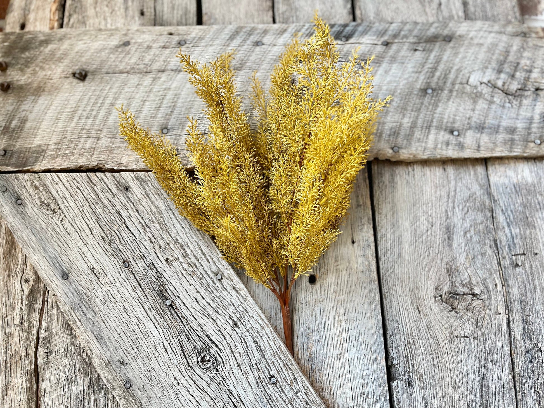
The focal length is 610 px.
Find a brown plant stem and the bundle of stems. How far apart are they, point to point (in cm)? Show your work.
Brown plant stem: at (287, 324), depth: about 83.9 cm
Bundle of stems: at (271, 160), depth: about 81.6 cm
Difference in the image plane: about 22.3 cm
Depth difference = 83.9 - 81.6 = 2.3 cm
Total distance = sqrt(difference in the image plane^2 + depth difference^2) = sqrt(22.3^2 + 2.3^2) = 22.4 cm
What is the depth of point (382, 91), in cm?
90.7
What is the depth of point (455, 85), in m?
0.918
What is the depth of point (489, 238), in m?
0.894
